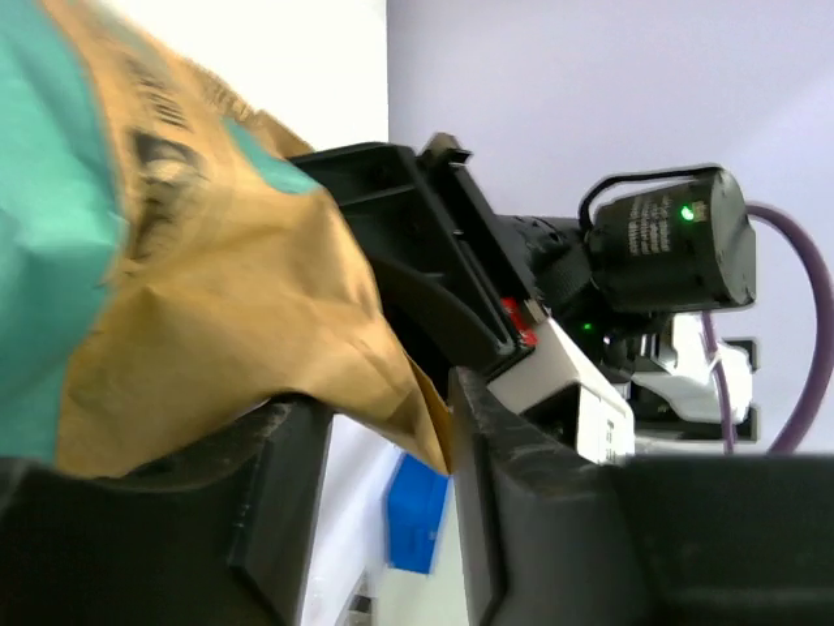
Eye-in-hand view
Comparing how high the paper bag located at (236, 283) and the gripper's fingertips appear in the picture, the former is higher.
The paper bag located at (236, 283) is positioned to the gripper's left.
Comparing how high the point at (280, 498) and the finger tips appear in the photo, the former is lower.
